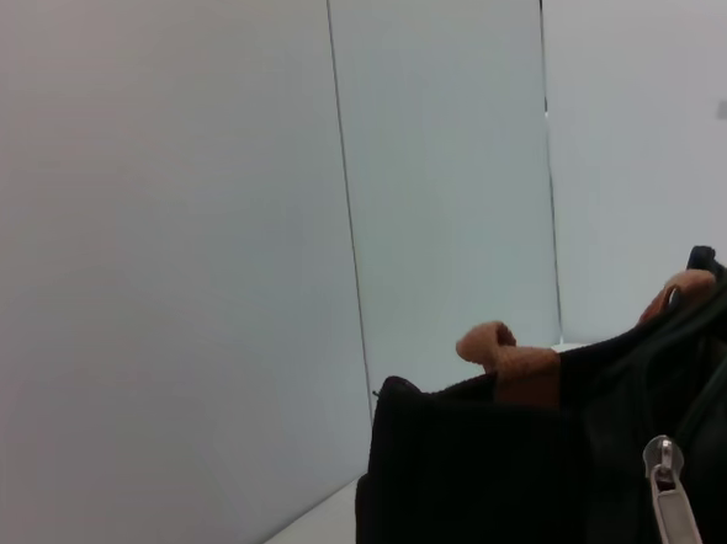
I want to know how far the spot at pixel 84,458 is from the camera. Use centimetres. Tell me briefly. It's roughly 43.1 centimetres from the lens.
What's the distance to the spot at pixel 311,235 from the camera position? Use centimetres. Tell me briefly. Looks like 57.6 centimetres.
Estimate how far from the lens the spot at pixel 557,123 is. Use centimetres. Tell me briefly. The camera is 87.9 centimetres from the spot at pixel 557,123.
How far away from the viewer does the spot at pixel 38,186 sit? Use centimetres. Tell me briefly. Depth: 40.2 centimetres.
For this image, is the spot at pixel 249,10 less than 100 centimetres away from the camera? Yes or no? Yes.
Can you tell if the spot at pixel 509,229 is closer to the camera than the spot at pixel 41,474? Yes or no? No.
